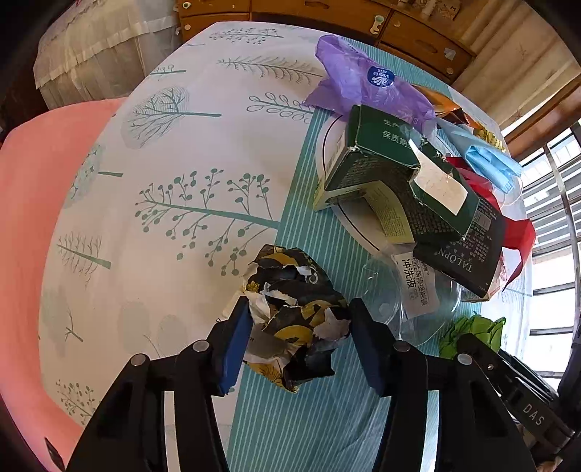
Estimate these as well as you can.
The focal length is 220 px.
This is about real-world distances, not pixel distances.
The distance from the spot at (480,180) to the spot at (157,188) is 25.2 centimeters.
The spot at (480,180) has a depth from the camera of 11.9 centimeters.
The camera is separated from the spot at (182,74) by 18.8 centimeters.
The distance between the lens and the spot at (146,258) is 13.9 centimeters.
